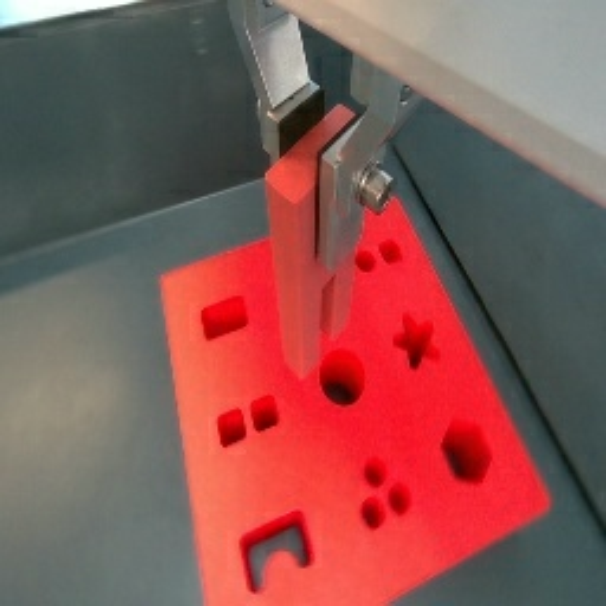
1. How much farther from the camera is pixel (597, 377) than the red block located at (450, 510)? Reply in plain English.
Taking the red block located at (450, 510) as the reference, pixel (597, 377) is farther away by 2.0 inches.
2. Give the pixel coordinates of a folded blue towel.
I can't find the folded blue towel in this picture.
